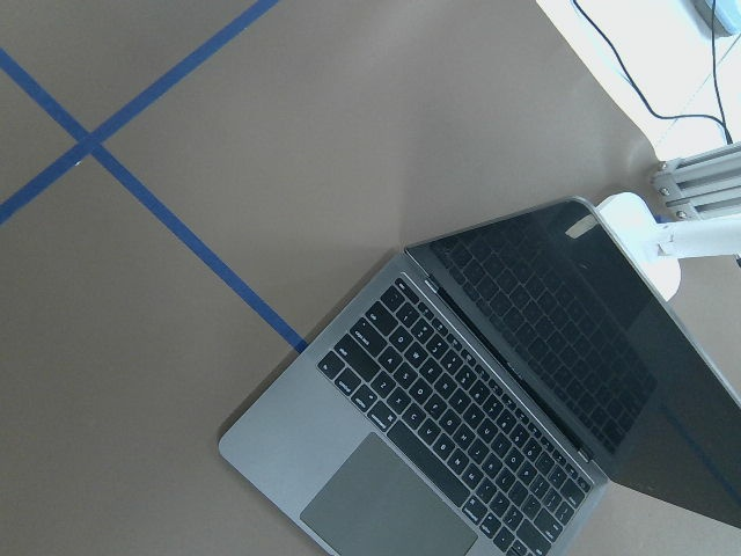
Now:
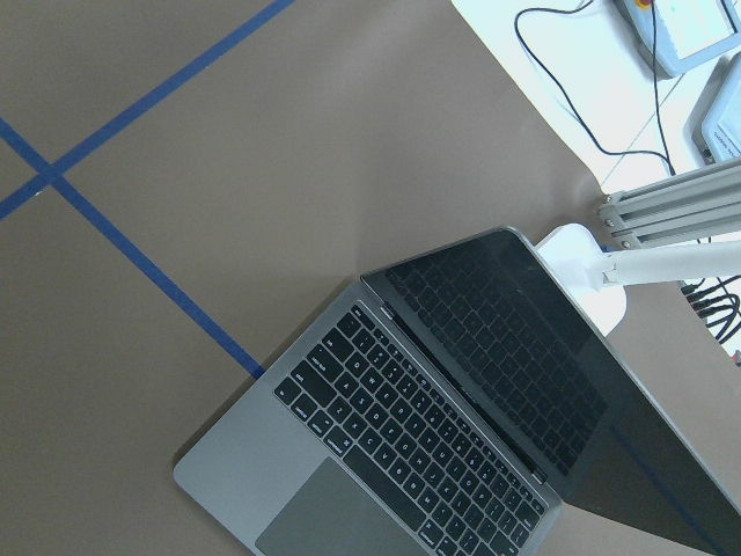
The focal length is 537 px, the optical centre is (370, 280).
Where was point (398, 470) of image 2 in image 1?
[443, 446]
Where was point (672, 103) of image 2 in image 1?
[729, 63]
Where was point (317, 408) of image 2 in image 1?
[361, 382]
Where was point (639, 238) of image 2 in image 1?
[696, 207]
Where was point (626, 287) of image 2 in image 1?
[681, 260]
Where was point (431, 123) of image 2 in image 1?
[478, 86]
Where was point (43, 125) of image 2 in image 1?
[81, 92]
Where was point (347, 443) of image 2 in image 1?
[391, 418]
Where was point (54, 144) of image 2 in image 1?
[93, 112]
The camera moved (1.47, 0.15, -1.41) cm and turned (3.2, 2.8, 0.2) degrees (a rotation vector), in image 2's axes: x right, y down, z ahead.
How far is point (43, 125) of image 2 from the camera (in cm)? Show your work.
Match in image 1: (81, 92)
Lens distortion: small
With the camera's turn undone = (81, 92) rotated by (-3.2, -2.8, -0.2) degrees = (51, 121)
Parallax in x = 51 - 43 = 8 px, too small to triangulate
Depth by eye ≈ 39.5 cm
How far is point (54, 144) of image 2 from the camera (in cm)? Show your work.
Match in image 1: (93, 112)
Lens distortion: small
With the camera's turn undone = (93, 112) rotated by (-3.2, -2.8, -0.2) degrees = (63, 141)
Parallax in x = 63 - 54 = 9 px, too small to triangulate
Depth by eye ≈ 39.6 cm
